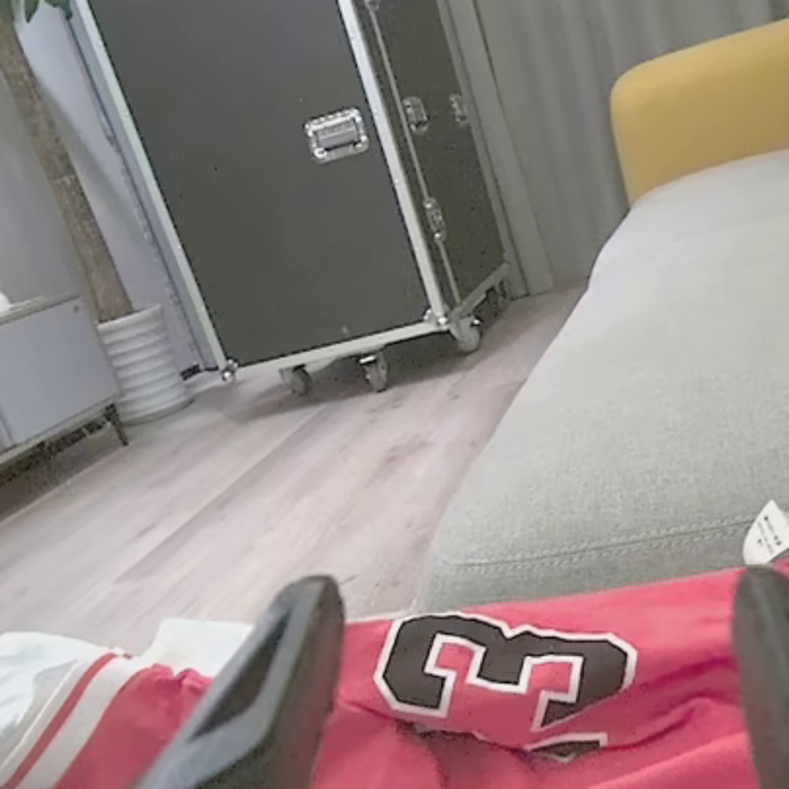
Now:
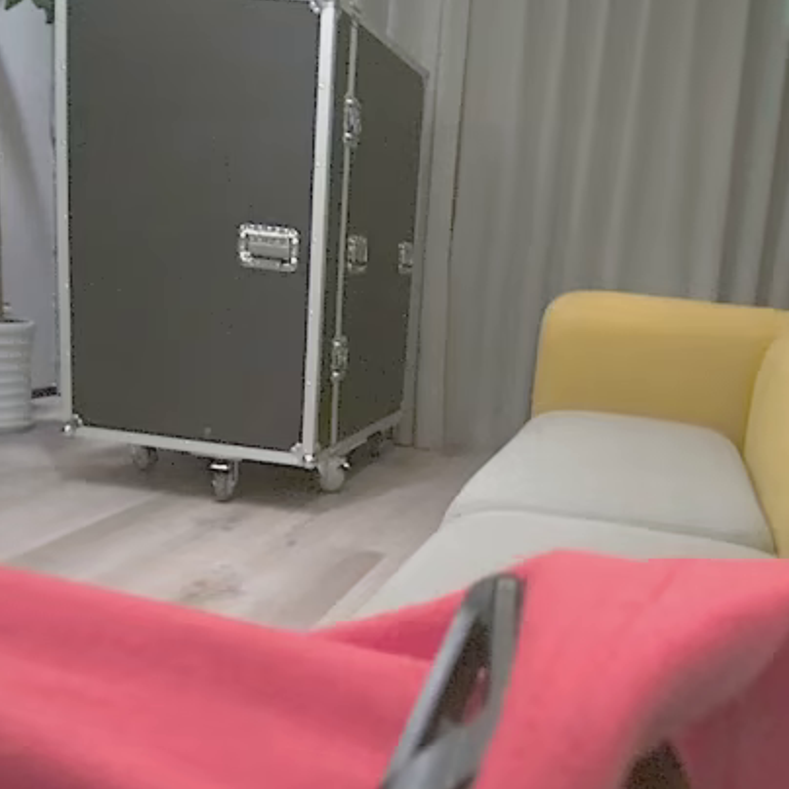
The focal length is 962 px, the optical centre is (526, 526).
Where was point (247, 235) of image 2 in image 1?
[314, 132]
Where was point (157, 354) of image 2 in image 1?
[276, 277]
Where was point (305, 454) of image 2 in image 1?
[438, 318]
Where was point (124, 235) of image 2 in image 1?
[208, 178]
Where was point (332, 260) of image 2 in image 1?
[397, 126]
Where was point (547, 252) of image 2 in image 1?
[592, 59]
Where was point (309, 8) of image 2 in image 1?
out of view
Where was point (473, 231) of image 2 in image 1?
[512, 61]
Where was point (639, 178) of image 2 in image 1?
out of view
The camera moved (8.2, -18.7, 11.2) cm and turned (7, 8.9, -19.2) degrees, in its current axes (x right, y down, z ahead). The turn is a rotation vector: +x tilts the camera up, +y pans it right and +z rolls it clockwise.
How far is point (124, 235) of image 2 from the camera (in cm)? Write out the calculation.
In image 1: (208, 178)
Lens distortion: small
Corrected for the turn = (208, 178) rotated by (-7, -8.9, 19.2) degrees = (171, 179)
Disparity in y = 179 - 235 = -56 px
Pixels from centre = 179 - 526 = -347 px
Depth = (focal length * move down - pixels from centre * move ahead) / disparity = (962 * (-18.7) - (-347) * 11.2) / (-56) = (-17989.4 - (-3886.4)) / (-56) = -14103 / (-56) = 251.8 cm
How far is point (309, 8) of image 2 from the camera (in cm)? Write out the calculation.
In image 1: out of view, so can't triangulate
Estimated depth: about 227.6 cm
